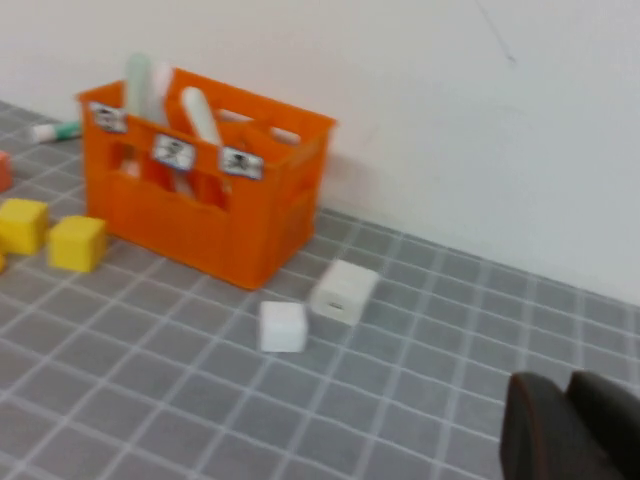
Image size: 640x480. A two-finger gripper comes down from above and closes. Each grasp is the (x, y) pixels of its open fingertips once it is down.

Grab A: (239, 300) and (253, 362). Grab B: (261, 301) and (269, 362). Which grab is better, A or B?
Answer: B

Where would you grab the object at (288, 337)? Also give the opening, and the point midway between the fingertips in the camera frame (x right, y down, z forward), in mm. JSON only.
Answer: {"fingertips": [[246, 328], [315, 334]], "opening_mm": 58, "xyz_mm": [-31, 65, 504]}

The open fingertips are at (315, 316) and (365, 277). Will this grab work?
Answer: Yes

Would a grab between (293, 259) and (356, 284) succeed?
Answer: No

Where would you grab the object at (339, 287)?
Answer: [[311, 283], [378, 309]]

